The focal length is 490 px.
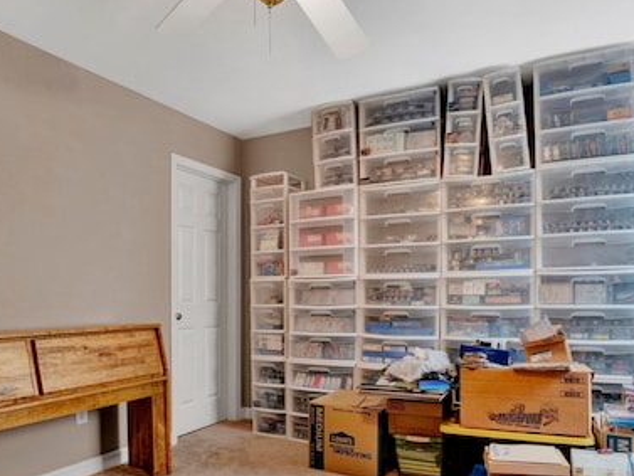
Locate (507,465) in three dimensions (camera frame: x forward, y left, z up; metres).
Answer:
(2.13, -0.86, -1.04)

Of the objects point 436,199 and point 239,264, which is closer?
point 436,199

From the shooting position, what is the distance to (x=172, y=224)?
3752 mm

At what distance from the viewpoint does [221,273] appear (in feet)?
14.4

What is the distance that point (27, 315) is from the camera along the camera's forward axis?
8.87ft

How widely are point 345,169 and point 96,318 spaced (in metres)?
2.07

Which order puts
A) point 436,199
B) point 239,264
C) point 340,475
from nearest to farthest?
point 340,475, point 436,199, point 239,264

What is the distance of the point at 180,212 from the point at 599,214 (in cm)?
298

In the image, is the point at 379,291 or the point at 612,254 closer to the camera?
the point at 612,254

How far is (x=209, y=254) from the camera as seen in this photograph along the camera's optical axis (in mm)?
4267

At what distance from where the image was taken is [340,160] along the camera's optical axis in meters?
3.77

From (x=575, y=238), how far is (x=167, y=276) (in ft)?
9.27

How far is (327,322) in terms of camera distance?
370 centimetres

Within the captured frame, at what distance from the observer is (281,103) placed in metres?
3.80

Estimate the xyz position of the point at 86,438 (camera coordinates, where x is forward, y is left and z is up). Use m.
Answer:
(2.95, 1.46, -1.27)

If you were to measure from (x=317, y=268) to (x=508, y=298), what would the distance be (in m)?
1.39

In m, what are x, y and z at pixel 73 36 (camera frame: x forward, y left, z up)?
(2.80, 1.35, 1.10)

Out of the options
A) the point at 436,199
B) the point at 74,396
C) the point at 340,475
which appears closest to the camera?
the point at 74,396

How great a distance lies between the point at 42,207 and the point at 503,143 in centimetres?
289

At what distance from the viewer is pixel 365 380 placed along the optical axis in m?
3.51

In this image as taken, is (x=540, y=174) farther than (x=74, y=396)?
Yes

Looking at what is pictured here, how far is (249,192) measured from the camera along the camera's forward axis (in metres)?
4.37

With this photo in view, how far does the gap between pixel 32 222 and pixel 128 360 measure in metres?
0.96
